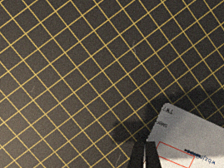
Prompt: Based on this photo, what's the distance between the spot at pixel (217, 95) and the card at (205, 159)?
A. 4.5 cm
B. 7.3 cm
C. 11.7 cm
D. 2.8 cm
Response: A. 4.5 cm

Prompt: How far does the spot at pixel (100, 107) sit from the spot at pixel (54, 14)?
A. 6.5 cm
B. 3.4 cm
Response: A. 6.5 cm

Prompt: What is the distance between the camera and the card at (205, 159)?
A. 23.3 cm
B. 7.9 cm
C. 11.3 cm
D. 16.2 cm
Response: D. 16.2 cm

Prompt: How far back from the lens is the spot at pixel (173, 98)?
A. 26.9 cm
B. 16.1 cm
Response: B. 16.1 cm

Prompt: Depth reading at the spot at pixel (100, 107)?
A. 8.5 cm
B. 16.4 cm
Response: B. 16.4 cm

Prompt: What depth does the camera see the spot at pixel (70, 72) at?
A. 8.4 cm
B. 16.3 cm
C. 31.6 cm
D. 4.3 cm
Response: B. 16.3 cm

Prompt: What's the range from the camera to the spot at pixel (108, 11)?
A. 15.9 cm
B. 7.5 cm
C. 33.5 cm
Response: A. 15.9 cm

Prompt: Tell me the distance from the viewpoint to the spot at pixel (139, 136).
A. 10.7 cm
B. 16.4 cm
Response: B. 16.4 cm

